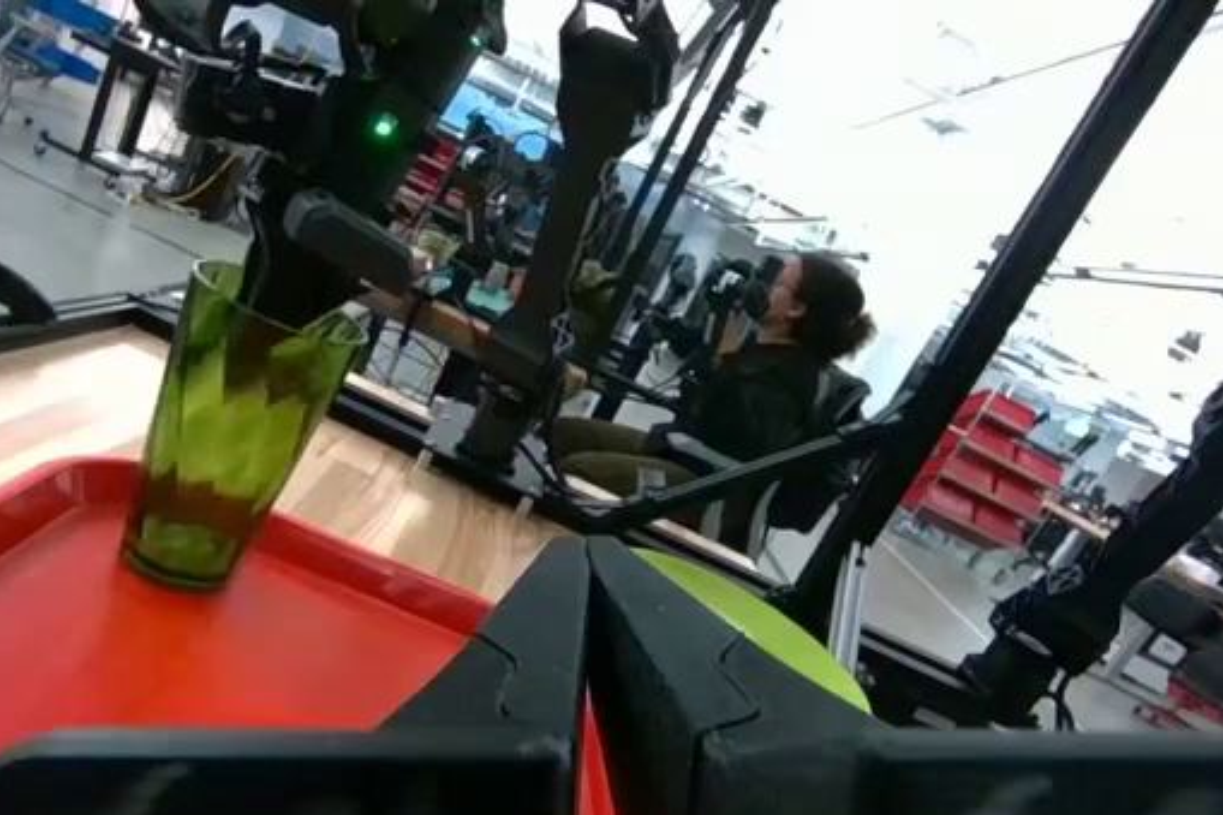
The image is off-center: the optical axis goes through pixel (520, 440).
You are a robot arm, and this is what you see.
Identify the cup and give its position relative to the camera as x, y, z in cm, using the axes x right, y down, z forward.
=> -12.3, -3.2, 36.4
